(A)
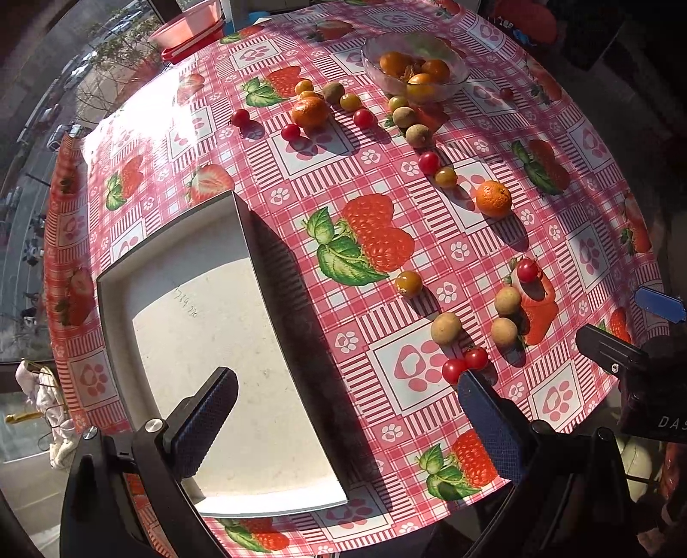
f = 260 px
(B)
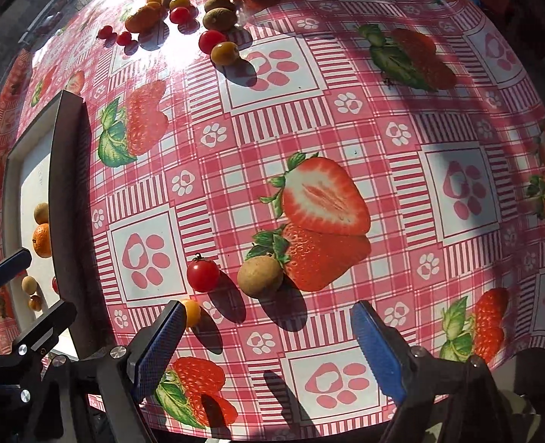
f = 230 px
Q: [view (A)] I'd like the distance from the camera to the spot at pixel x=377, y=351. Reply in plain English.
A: The camera's distance to the spot at pixel x=377, y=351 comes out to 22 cm.
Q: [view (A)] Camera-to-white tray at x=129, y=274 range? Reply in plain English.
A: The white tray at x=129, y=274 has a depth from the camera of 23 cm.
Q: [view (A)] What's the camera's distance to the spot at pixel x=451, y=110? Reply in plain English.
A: The distance from the camera to the spot at pixel x=451, y=110 is 24 cm.
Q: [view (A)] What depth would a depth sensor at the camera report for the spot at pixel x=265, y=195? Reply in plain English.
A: The depth of the spot at pixel x=265, y=195 is 24 cm.
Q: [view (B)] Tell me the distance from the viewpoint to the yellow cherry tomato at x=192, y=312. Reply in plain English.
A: The yellow cherry tomato at x=192, y=312 has a depth from the camera of 14 cm.
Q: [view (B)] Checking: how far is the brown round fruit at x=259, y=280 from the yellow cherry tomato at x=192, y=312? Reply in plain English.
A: Measured point to point, the brown round fruit at x=259, y=280 and the yellow cherry tomato at x=192, y=312 are 6 cm apart.
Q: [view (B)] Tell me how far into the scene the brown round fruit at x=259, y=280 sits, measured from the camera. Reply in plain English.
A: The brown round fruit at x=259, y=280 is at a depth of 13 cm.
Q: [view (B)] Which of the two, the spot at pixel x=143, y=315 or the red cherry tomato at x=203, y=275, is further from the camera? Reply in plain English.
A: Between the spot at pixel x=143, y=315 and the red cherry tomato at x=203, y=275, the greater distance from the camera belongs to the spot at pixel x=143, y=315.
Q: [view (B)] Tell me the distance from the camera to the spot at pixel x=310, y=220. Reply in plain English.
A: The spot at pixel x=310, y=220 is at a depth of 14 cm.
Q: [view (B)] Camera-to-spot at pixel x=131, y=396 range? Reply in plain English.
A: In camera coordinates, the spot at pixel x=131, y=396 has a depth of 5 cm.
